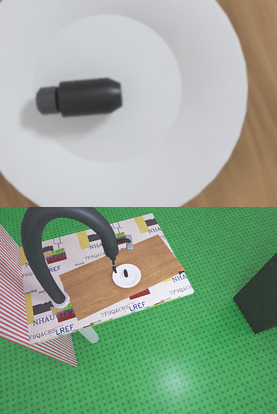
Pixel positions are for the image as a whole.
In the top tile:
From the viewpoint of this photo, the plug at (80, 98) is 23.7 cm away.
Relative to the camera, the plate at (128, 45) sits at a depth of 25.4 cm.
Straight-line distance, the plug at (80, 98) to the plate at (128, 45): 4.4 cm.
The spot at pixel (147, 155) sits 26.2 cm from the camera.
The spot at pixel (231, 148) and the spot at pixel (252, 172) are 2.7 cm apart.
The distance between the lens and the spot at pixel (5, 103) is 25.2 cm.
